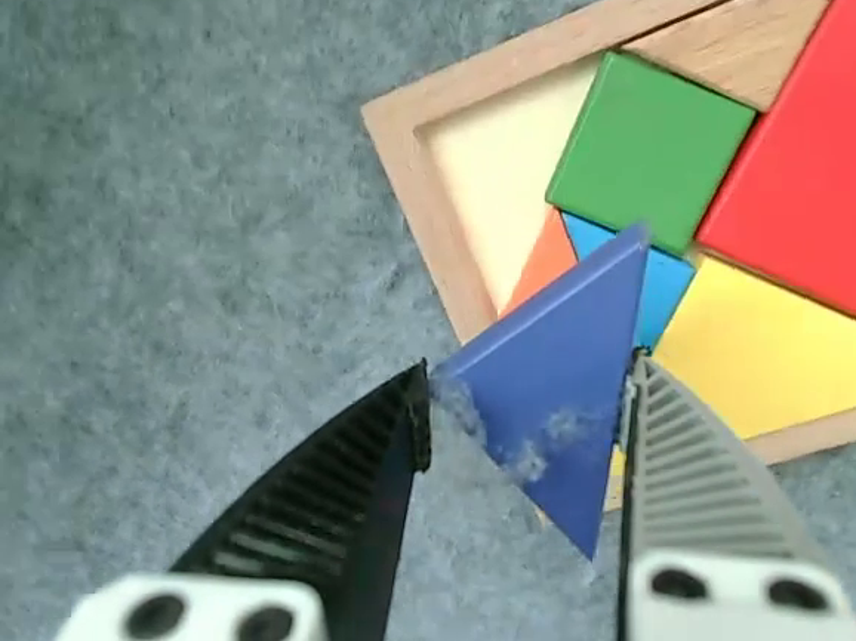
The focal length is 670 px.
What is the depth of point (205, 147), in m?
0.173
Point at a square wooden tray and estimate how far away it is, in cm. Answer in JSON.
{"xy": [393, 138], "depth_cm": 15.7}
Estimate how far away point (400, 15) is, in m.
0.157
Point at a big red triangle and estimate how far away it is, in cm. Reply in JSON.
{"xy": [837, 184], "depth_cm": 14.8}
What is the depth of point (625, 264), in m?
0.112
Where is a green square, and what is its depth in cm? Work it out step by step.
Location: (652, 150)
Endpoints: (615, 229), (683, 78)
Size in pixels = √((683 − 615)² + (229 − 78)²) = 166 px
Real size ≈ 3.6 cm
Depth = focal length × real size / size in pixels = 670 × 3.6 / 166 = 14.5 cm
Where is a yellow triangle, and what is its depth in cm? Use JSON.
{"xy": [785, 360], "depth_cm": 16.1}
